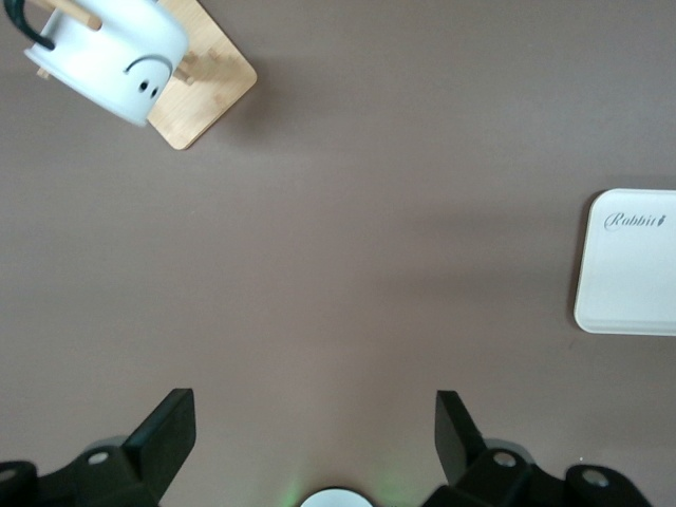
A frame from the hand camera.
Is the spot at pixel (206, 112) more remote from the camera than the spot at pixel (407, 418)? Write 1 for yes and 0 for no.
0
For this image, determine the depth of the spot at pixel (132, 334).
The depth of the spot at pixel (132, 334) is 0.658 meters.
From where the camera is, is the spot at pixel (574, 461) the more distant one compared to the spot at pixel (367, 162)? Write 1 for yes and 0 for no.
1
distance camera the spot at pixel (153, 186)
The camera is separated from the spot at pixel (153, 186) by 0.608 meters.
